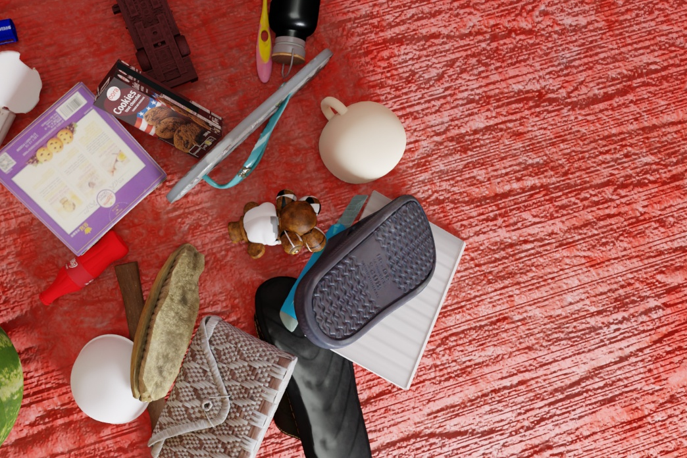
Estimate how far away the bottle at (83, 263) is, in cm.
73.7
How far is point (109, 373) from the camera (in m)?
0.701
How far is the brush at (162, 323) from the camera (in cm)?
72.1
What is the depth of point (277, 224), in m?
0.716
